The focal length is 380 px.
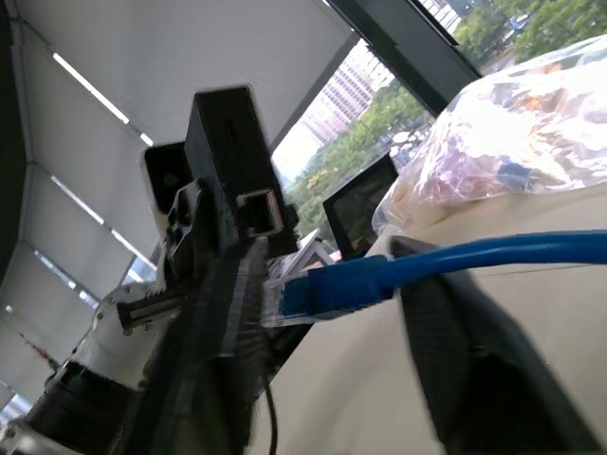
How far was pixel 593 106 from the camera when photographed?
0.324 metres

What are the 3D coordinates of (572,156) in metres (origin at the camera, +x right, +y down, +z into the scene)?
(0.234, -0.060, 0.316)

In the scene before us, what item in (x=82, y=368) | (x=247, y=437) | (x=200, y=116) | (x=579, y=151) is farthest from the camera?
(x=579, y=151)

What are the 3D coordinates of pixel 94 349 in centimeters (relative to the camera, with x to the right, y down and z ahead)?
(-12.5, 7.5, 22.6)

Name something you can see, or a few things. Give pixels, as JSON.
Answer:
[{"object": "blue Ethernet cable", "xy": [427, 264]}]

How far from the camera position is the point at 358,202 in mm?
925

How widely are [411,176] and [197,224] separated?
1.397ft

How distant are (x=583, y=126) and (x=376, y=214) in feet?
1.021

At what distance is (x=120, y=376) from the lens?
22.7 cm

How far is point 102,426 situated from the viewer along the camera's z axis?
220 mm

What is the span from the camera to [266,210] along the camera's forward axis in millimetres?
126

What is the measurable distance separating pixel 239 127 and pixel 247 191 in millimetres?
22

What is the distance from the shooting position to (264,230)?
0.124 m

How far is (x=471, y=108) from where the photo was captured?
18.39 inches

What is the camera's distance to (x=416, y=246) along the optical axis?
9.0 centimetres

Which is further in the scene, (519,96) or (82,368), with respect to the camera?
(519,96)

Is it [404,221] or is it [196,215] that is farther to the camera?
[404,221]

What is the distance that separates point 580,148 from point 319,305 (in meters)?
0.336
